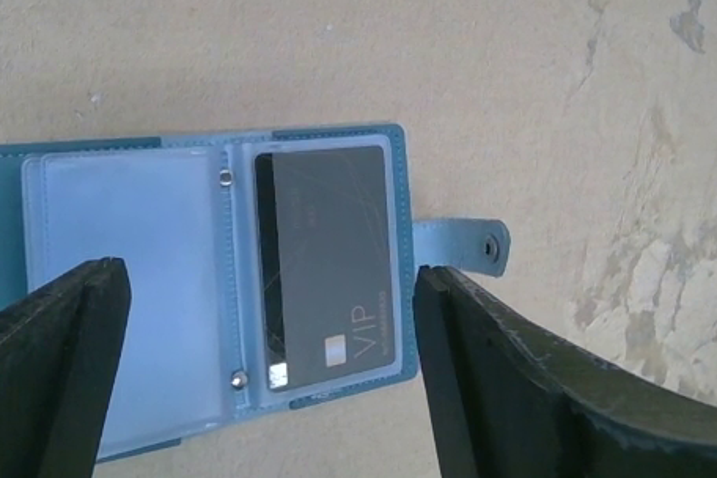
From the grey credit card, is the gripper toward the left or right edge of the image?
left
Imagine someone sliding the grey credit card over to the card holder at (x=154, y=200). Right or left, in the image?
left
